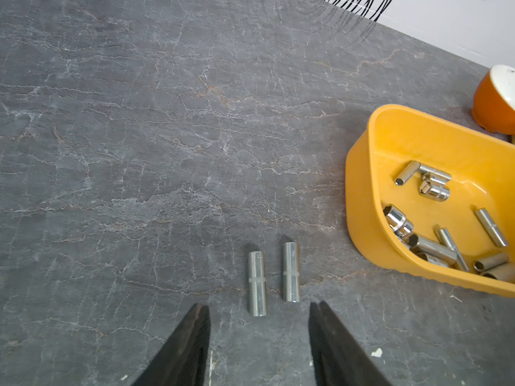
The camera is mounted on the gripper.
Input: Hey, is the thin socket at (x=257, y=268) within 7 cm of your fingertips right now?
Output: no
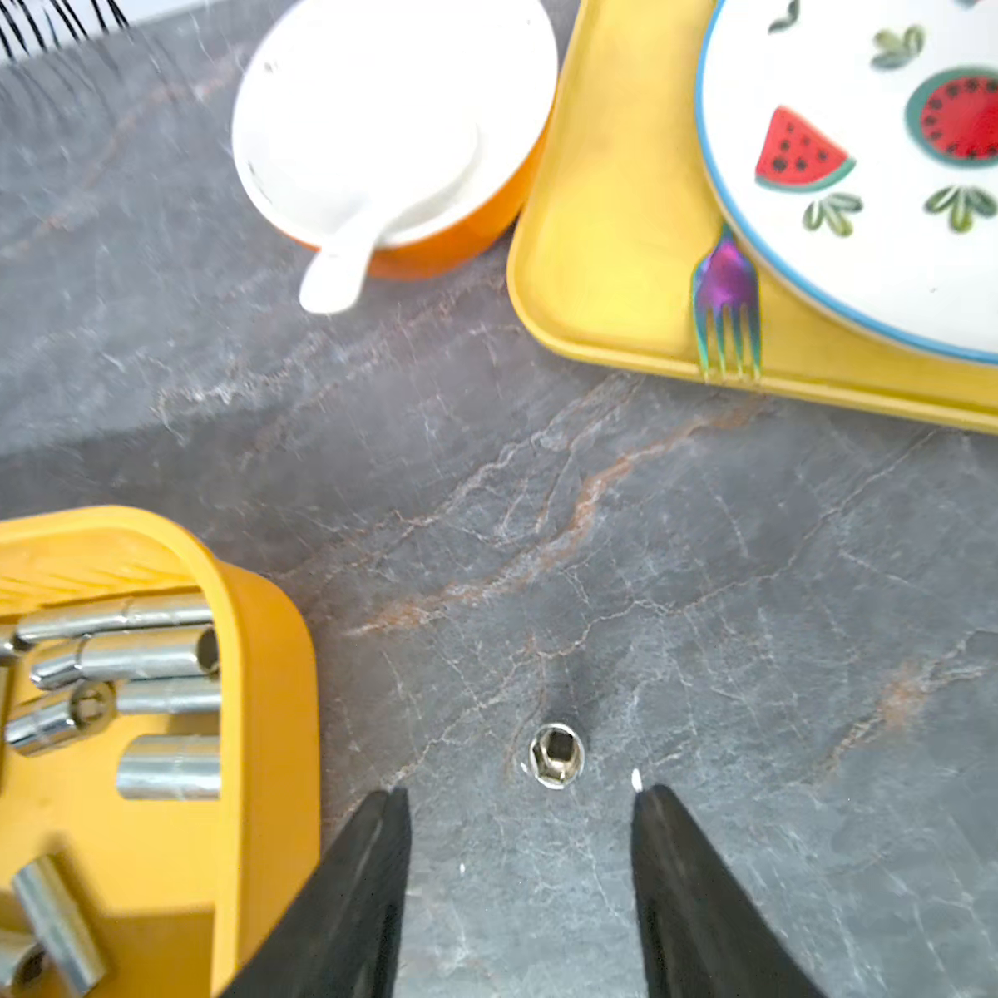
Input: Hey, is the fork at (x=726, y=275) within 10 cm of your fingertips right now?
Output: no
